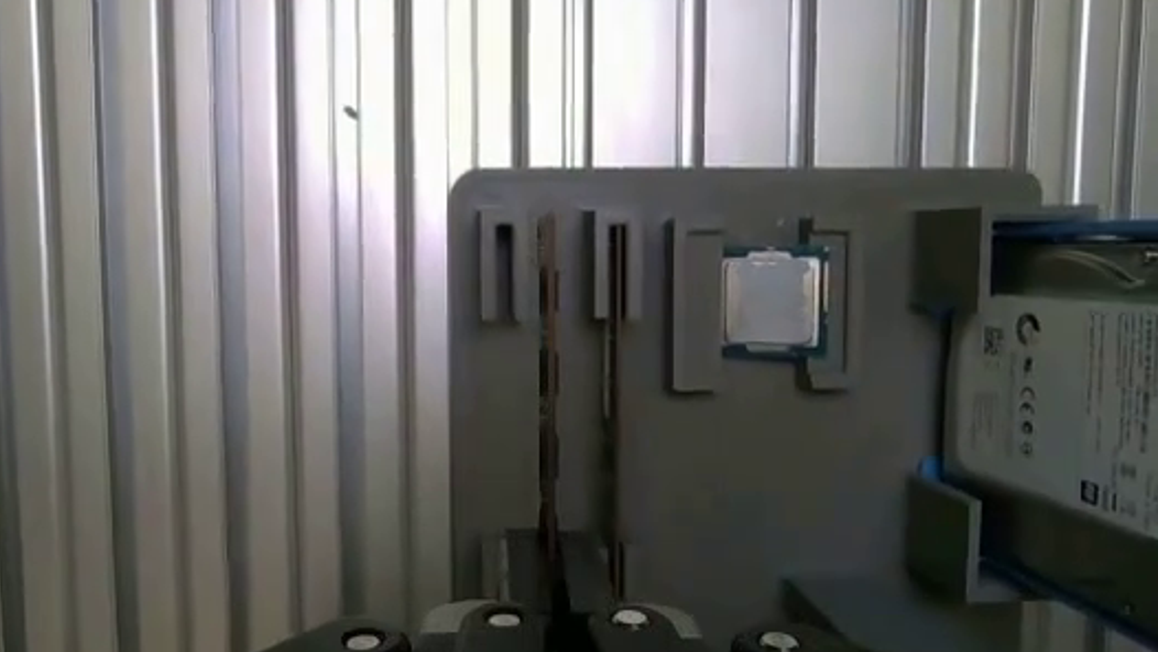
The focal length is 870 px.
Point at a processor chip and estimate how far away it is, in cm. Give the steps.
Pixel: (773, 287)
Opposite edges: (774, 250), (774, 355)
Apparent size = 355 - 250 = 105 px
Real size ≈ 3.5 cm
Depth = focal length * real size / apparent size = 870 * 3.5 / 105 = 29.0 cm
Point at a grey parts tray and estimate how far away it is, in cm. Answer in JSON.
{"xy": [762, 470], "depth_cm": 30.2}
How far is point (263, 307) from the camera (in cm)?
29.9
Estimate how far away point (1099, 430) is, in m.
0.23
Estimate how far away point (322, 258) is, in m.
0.30
